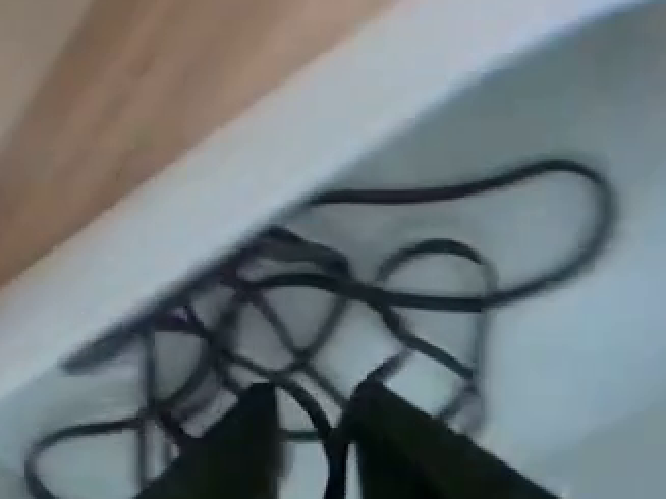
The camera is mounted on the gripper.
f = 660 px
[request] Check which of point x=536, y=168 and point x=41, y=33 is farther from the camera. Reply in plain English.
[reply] That's point x=536, y=168.
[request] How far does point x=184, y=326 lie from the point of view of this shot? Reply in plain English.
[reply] Roughly 14.9cm.
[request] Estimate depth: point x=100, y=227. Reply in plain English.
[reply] 12.8cm, roughly.
